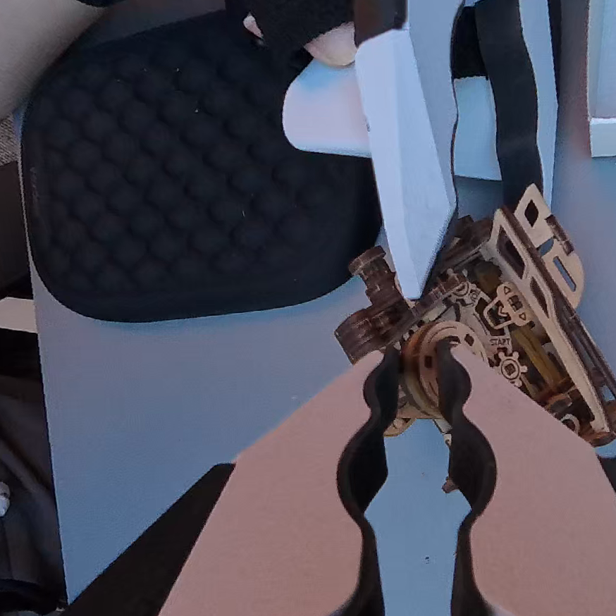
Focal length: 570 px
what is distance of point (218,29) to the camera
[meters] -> 0.275 m
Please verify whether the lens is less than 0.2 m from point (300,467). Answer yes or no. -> Yes
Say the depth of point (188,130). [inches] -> 11.0 in
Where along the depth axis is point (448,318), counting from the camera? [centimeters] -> 16.7 cm
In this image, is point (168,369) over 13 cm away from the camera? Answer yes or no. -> Yes
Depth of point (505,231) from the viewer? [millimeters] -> 167 mm
